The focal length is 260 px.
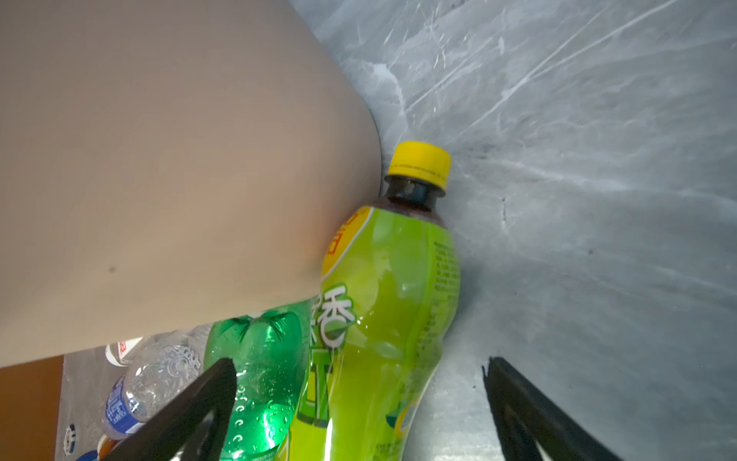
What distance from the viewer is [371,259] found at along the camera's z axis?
0.109 m

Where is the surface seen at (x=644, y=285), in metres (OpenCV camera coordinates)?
(0.122, 0.025, 0.111)

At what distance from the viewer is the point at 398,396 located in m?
0.108

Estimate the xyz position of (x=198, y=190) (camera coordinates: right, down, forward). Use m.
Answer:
(-0.051, -0.010, 0.081)

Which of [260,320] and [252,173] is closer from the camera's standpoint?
[252,173]

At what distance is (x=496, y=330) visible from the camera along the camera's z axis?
0.448 ft

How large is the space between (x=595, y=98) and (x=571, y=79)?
0.61 inches

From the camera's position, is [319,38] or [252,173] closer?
[252,173]

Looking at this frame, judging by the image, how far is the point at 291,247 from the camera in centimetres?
12.9

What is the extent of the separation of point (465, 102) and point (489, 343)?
0.437ft

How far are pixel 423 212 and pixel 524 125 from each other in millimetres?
80

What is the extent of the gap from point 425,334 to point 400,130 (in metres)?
0.131

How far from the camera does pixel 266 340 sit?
15.8 cm

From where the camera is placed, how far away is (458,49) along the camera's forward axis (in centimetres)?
17.1

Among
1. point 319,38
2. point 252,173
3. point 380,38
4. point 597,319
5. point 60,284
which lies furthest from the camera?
point 319,38

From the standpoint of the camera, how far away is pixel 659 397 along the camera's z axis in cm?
10.4

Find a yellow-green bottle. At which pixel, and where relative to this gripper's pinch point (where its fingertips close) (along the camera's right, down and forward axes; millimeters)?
[382,304], offset (10, -20, 11)

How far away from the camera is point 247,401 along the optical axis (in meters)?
0.149
